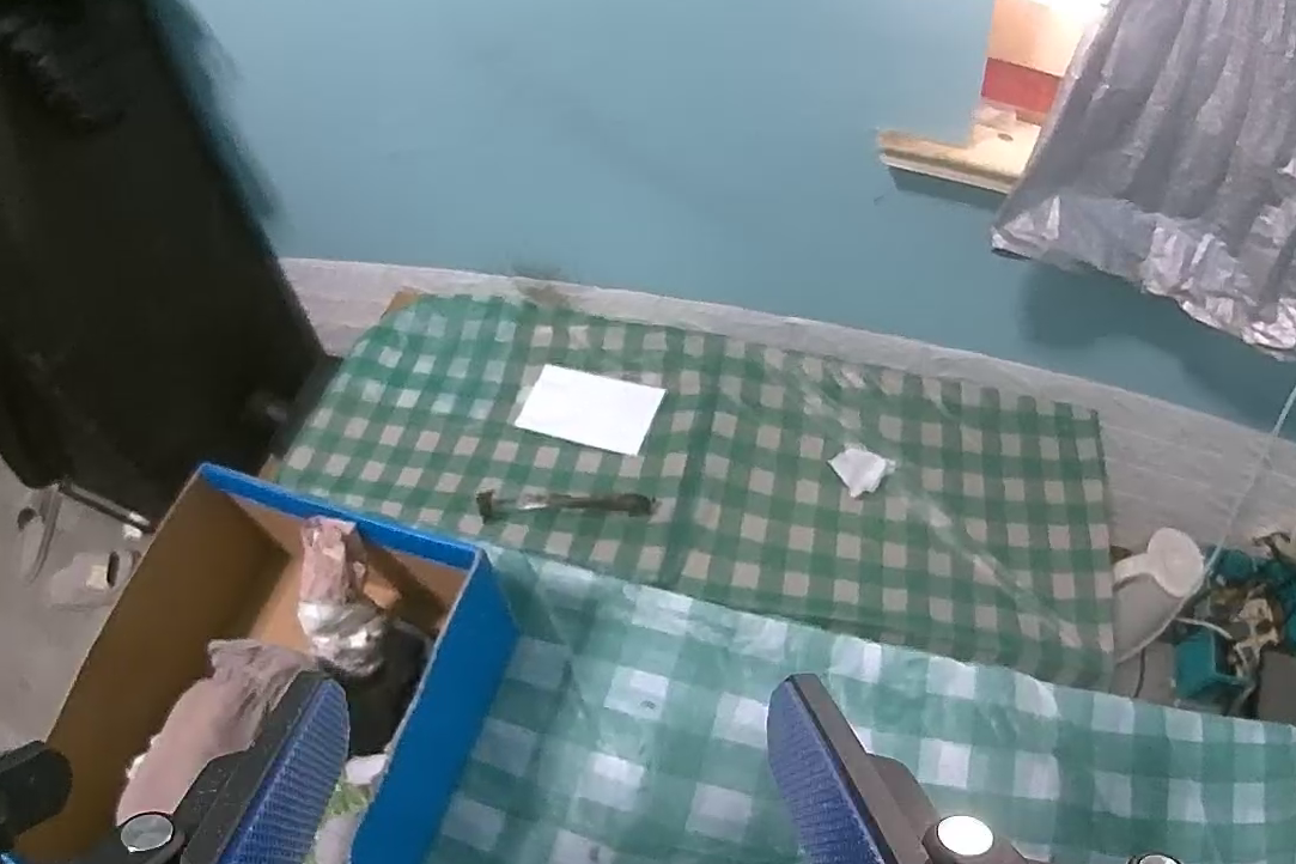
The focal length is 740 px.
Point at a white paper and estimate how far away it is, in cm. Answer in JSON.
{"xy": [579, 408], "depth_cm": 103.8}
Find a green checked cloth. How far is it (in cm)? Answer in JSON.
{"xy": [979, 553], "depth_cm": 81.6}
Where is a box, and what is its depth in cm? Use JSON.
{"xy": [220, 559], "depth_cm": 50.5}
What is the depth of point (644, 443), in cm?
98.4
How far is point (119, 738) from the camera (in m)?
0.428
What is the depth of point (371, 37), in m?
0.817
